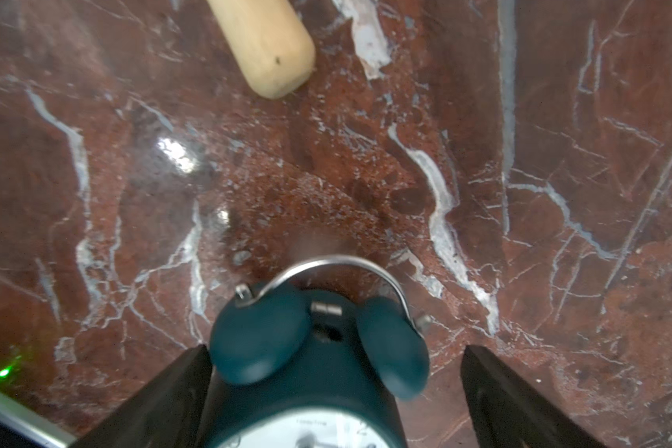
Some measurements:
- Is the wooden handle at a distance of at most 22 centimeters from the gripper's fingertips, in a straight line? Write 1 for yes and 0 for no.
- 1
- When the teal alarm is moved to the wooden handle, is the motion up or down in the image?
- Up.
